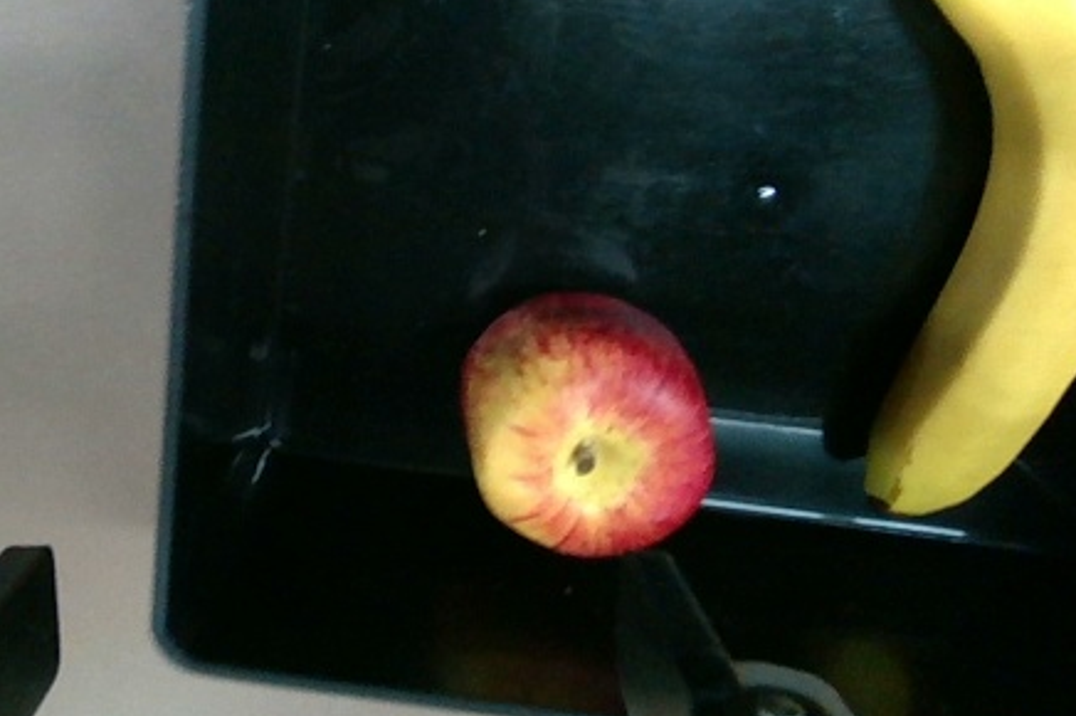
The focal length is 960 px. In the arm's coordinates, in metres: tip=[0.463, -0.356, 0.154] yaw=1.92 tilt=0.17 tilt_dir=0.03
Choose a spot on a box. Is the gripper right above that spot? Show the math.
Box: pixel (193, 132)
Spot straight below the gripper: (392, 307)
Offset right in the picture ≈ -0.035 m
Offset up in the picture ≈ 0.074 m
Picture right, in the arm's axes = (cos(yaw), sin(yaw)) = (cos(1.92), sin(1.92)) = (-0.342, 0.940)
Picture up, in the arm's axes = (-sin(yaw), cos(yaw)) = (-0.940, -0.342)
Move = offset right · picture right + offset up · picture up = -0.035 · (-0.342, 0.940) + 0.074 · (-0.940, -0.342) = (-0.058, -0.058) m
Target = tip + move = (0.463, -0.356) + (-0.058, -0.058) = (0.405, -0.414) m
Length of the move = √((-0.058)² + (-0.058)²) = 0.082 m
Lined up (within 0.02 m)? 0.082 ≥ 0.02, so no
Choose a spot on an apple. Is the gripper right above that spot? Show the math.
Apple: pixel (588, 423)
Spot straight below the gripper: (392, 307)
Offset right in the picture ≈ 0.056 m
Offset up in the picture ≈ -0.011 m
Picture right, in the arm's axes = (cos(yaw), sin(yaw)) = (cos(1.92), sin(1.92)) = (-0.342, 0.940)
Picture up, in the arm's axes = (-sin(yaw), cos(yaw)) = (-0.940, -0.342)
Move = offset right · picture right + offset up · picture up = 0.056 · (-0.342, 0.940) + (-0.011) · (-0.940, -0.342) = (-0.009, 0.056) m
Target = tip + move = (0.463, -0.356) + (-0.009, 0.056) = (0.454, -0.300) m
Length of the move = √((-0.009)² + 0.056²) = 0.057 m
Lined up (within 0.02 m)? 0.057 ≥ 0.02, so no
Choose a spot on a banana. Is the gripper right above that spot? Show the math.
Banana: pixel (1045, 206)
Spot straight below the gripper: (392, 307)
Offset right in the picture ≈ 0.182 m
Offset up in the picture ≈ 0.042 m
Picture right, in the arm's axes = (cos(yaw), sin(yaw)) = (cos(1.92), sin(1.92)) = (-0.342, 0.940)
Picture up, in the arm's axes = (-sin(yaw), cos(yaw)) = (-0.940, -0.342)
Move = offset right · picture right + offset up · picture up = 0.182 · (-0.342, 0.940) + 0.042 · (-0.940, -0.342) = (-0.102, 0.157) m
Target = tip + move = (0.463, -0.356) + (-0.102, 0.157) = (0.361, -0.199) m
Length of the move = √((-0.102)² + 0.157²) = 0.187 m
Lined up (within 0.02 m)? 0.187 ≥ 0.02, so no
